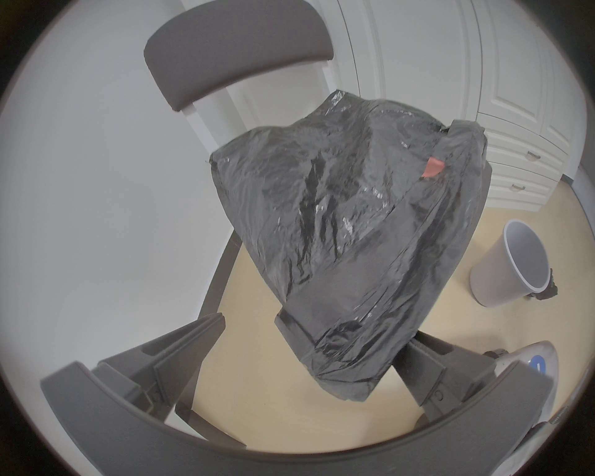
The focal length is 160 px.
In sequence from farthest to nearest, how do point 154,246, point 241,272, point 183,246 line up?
point 241,272 → point 183,246 → point 154,246

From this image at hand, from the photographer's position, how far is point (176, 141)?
1.364 feet

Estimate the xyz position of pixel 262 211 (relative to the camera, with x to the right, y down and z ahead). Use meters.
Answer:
(-0.033, -0.026, 0.152)

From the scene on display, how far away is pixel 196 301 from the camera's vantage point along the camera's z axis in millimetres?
573

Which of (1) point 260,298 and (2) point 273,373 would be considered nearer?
(2) point 273,373

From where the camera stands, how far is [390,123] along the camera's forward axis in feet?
0.580

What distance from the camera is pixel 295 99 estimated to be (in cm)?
39.6

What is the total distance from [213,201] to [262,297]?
0.457 m

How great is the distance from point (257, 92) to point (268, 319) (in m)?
0.793

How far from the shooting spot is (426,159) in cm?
13.9

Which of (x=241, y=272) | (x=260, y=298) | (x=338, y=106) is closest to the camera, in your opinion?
(x=338, y=106)

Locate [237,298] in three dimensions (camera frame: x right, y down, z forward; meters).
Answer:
(-0.260, 0.264, 0.659)

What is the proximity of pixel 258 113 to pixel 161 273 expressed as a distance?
2.106ft

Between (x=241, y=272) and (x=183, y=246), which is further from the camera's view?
(x=241, y=272)

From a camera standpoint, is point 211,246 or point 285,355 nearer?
point 285,355

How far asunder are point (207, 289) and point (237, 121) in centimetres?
69.4

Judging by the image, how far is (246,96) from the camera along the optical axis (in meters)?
0.403

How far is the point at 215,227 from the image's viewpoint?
65.9 centimetres

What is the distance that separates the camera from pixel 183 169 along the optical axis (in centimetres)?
47.4

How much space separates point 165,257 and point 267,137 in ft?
1.705

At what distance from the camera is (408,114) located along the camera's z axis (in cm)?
17.6

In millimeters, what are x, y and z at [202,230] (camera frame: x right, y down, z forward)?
(-385, -35, 598)
